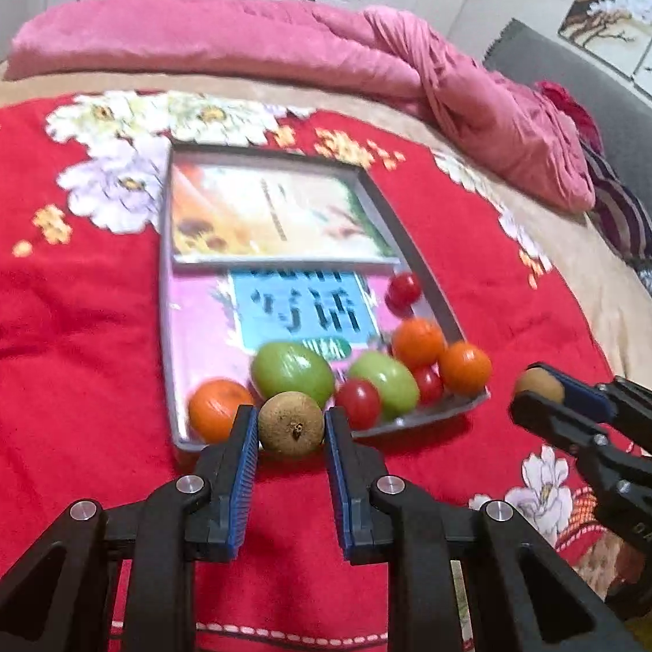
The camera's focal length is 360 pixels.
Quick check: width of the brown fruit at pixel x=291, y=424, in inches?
0.8 inches

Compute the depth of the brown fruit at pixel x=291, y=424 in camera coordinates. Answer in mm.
109 millimeters

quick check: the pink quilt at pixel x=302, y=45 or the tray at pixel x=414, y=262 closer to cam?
The tray

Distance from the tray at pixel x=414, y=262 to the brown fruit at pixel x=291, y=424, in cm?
25.9 centimeters

